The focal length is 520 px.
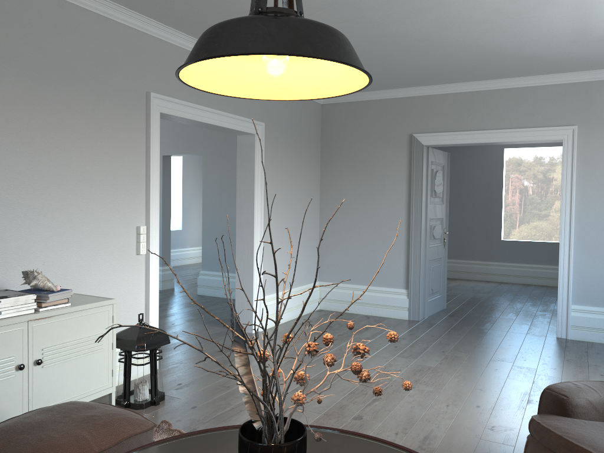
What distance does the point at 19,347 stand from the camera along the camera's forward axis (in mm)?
2642

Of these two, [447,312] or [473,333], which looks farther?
[447,312]

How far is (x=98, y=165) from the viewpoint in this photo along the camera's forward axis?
367cm

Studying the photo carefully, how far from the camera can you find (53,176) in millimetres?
3369

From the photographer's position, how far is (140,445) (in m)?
2.18

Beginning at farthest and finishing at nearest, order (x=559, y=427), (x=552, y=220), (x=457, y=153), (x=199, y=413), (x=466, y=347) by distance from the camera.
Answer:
1. (x=552, y=220)
2. (x=457, y=153)
3. (x=466, y=347)
4. (x=199, y=413)
5. (x=559, y=427)

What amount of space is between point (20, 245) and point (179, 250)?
8.18 m

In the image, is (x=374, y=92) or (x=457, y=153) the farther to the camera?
(x=457, y=153)

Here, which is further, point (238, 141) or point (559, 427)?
point (238, 141)

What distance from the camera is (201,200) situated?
11.9 m

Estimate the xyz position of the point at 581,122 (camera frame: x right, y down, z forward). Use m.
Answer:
(2.87, -1.03, 5.36)

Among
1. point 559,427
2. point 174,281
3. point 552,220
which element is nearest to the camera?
point 559,427

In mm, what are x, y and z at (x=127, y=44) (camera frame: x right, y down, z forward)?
(-1291, -1323, 3875)

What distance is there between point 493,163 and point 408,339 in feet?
17.8

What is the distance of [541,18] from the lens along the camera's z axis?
151 inches

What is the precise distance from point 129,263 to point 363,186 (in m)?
3.36

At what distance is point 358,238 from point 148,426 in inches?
180

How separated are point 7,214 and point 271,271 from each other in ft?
10.1

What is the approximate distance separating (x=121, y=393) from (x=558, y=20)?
13.4 feet

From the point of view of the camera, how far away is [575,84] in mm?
5373

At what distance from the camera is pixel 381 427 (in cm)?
318

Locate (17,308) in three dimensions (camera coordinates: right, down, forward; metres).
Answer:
(-1.45, 0.44, 2.67)

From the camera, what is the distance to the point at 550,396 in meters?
2.32
